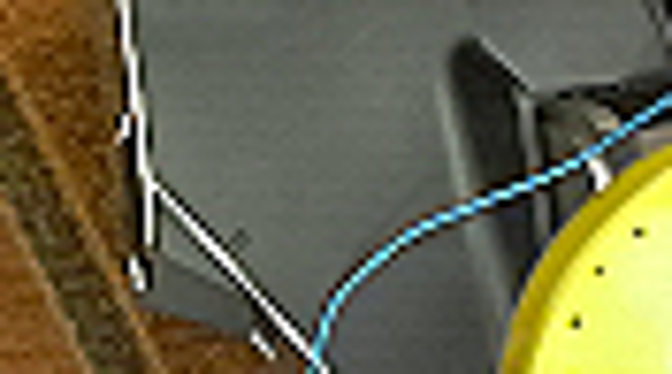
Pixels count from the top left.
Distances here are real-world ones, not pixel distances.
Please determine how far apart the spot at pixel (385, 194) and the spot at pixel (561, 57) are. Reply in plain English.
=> A string stretched from the spot at pixel (385, 194) to the spot at pixel (561, 57) would measure 18.8 centimeters.
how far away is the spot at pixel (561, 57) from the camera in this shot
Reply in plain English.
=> The camera sees the spot at pixel (561, 57) at a depth of 50.5 centimeters.
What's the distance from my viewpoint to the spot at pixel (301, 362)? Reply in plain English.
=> As far as I can tell, the spot at pixel (301, 362) is 41.4 centimeters from the camera.
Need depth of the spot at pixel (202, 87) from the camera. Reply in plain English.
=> As far as I can tell, the spot at pixel (202, 87) is 42.7 centimeters from the camera.
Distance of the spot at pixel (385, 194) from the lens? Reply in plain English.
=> The spot at pixel (385, 194) has a depth from the camera of 42.9 centimeters.
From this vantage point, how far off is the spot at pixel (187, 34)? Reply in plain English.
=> The z-distance from the camera to the spot at pixel (187, 34) is 43.0 centimeters.
